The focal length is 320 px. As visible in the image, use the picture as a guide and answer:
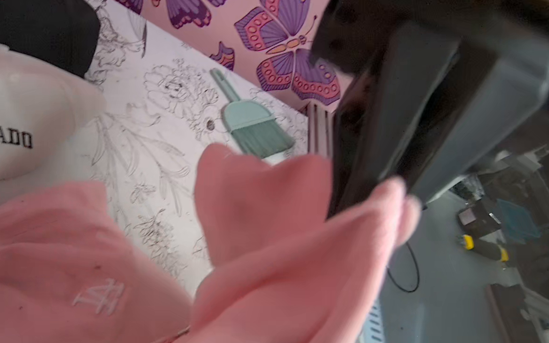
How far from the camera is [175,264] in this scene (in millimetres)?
353

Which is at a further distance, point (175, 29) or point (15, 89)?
point (175, 29)

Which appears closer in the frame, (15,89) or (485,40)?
(485,40)

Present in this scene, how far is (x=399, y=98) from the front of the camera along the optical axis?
4.75 inches

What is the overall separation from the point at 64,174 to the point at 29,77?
0.103m

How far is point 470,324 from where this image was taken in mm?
610

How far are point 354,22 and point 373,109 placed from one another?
0.114 ft

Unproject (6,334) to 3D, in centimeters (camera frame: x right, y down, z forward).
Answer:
(-19.4, 11.1, 19.0)

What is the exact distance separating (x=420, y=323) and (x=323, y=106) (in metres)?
0.439

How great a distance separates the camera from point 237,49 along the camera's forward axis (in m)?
0.668

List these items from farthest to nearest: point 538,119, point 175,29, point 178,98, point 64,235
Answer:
point 175,29 → point 178,98 → point 64,235 → point 538,119

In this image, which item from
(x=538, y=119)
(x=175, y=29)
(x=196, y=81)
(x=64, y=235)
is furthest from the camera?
(x=175, y=29)

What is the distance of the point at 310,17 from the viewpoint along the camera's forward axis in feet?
2.061

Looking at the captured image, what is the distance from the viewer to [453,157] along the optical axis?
0.119 metres

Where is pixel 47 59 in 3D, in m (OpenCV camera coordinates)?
(-0.277, -0.128, 0.355)

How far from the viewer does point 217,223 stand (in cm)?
18.2

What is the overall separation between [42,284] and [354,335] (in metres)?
0.264

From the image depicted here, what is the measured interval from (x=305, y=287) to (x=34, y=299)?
9.67 inches

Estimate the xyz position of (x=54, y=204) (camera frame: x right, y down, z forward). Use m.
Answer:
(-0.204, 0.028, 0.260)

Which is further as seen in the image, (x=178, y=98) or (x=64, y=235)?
(x=178, y=98)

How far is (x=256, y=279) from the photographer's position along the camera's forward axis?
114 millimetres

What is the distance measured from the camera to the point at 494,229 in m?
0.774

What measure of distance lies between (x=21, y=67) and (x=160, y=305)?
257mm
